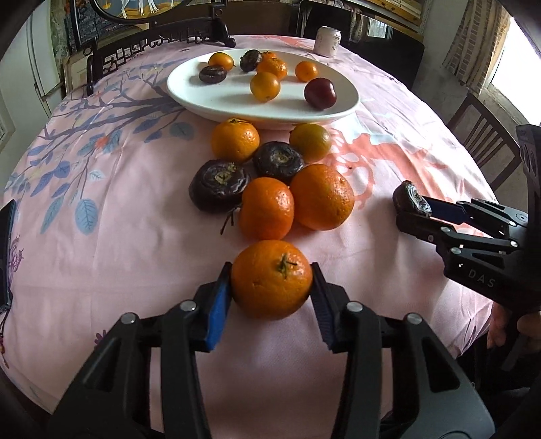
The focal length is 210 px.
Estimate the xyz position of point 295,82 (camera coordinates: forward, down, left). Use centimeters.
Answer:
(27.3, -20.4, -3.8)

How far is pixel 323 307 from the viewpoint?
0.082 m

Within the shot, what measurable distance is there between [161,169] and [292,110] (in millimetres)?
160

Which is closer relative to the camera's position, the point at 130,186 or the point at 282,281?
the point at 282,281

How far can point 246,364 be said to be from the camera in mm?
94

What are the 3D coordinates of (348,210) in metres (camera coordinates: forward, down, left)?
(0.126, -0.003, -0.050)

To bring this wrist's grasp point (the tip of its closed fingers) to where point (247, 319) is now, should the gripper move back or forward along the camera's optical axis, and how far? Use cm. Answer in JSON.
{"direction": "back", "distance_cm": 2.0}

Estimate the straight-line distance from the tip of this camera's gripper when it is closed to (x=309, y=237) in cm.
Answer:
3.7

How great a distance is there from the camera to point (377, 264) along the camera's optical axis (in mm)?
139

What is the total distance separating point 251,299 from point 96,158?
0.223 m

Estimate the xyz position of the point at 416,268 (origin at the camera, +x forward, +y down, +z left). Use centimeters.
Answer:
(13.7, 4.6, -12.1)

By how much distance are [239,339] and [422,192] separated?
22.8 centimetres

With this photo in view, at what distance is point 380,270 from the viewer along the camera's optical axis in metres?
0.136

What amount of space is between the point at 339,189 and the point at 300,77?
24.4 centimetres

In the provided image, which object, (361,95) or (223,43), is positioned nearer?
(361,95)

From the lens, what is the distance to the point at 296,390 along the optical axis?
0.086 m

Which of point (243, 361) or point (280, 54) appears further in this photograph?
point (280, 54)

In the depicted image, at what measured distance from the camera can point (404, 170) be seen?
202 mm

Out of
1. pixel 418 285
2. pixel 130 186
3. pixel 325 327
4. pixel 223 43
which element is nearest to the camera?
pixel 325 327

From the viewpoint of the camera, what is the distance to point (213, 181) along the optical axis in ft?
0.457

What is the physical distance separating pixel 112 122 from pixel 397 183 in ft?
1.195

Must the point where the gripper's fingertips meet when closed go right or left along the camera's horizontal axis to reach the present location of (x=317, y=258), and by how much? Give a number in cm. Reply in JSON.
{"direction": "right", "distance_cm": 3.2}

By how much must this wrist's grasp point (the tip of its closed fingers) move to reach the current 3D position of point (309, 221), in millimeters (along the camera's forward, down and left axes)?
(2, -30, -25)

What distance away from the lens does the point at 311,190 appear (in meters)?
0.127

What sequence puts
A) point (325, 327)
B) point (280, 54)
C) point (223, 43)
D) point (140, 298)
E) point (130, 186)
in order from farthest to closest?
point (223, 43) > point (280, 54) > point (130, 186) > point (140, 298) > point (325, 327)

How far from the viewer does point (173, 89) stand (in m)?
0.184

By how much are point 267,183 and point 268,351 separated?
99mm
